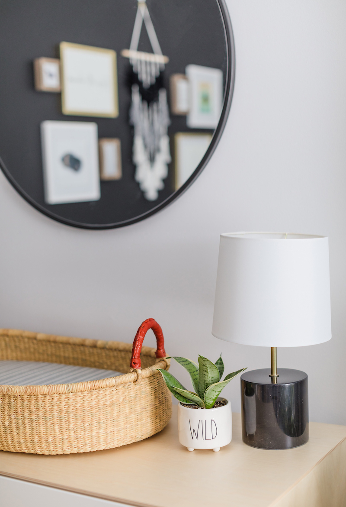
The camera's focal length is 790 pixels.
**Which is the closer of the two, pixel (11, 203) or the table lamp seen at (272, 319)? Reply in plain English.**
The table lamp seen at (272, 319) sits closer.

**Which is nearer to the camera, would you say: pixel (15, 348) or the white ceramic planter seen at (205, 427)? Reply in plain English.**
the white ceramic planter seen at (205, 427)

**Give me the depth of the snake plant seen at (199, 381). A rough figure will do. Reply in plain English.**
Somewhere near 5 feet.

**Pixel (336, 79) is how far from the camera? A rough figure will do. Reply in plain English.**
It's roughly 5 feet from the lens.

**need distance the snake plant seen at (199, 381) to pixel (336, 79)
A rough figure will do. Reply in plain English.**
Roughly 2 feet in a straight line.

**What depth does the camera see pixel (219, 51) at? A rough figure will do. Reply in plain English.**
Around 6 feet.

